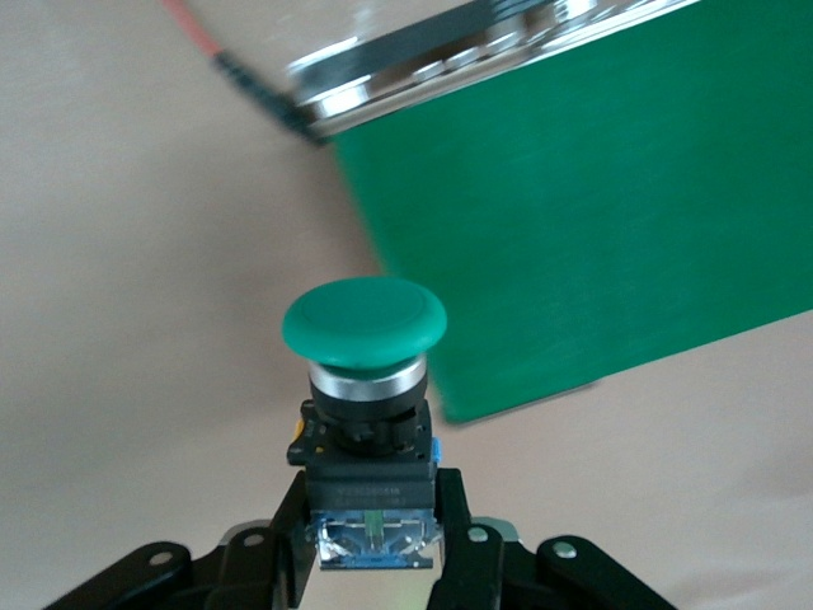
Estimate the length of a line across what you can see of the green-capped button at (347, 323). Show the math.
True size ≈ 3.7 cm
Edge pixels: (283, 323), (445, 323)
Size in pixels = 445 - 283 = 162 px
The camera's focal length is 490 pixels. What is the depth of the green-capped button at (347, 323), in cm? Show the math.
Depth = focal length * true size / size in pixels = 490 * 3.7 / 162 = 11.2 cm
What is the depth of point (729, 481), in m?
0.390
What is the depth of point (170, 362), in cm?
29.7
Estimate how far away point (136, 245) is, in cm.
26.2
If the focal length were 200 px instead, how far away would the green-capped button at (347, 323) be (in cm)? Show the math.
Depth = focal length * true size / size in pixels = 200 * 3.7 / 162 = 4.6 cm
